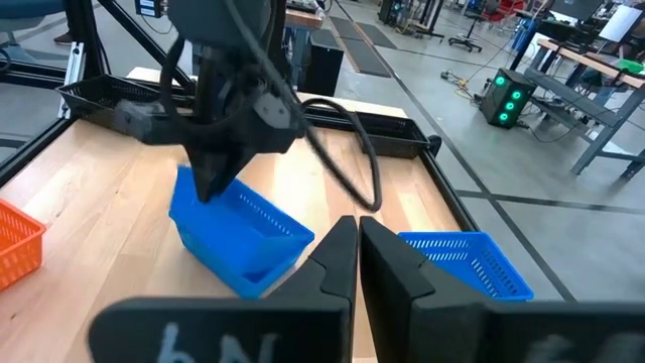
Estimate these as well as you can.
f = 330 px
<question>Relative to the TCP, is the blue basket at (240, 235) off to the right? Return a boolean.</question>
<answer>false</answer>
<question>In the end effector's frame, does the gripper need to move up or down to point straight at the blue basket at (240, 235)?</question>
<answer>down</answer>
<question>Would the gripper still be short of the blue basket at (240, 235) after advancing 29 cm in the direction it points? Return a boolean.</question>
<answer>false</answer>
